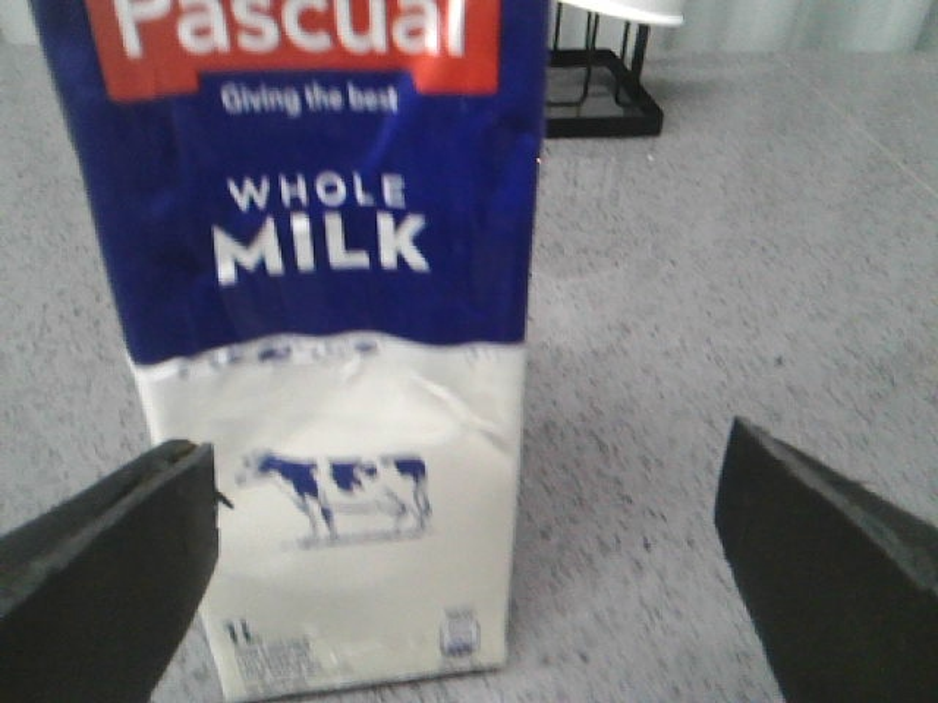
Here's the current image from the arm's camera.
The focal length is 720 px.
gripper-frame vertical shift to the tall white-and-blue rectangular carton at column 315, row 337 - 2.3 cm up.
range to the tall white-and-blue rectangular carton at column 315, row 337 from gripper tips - 4.4 cm.
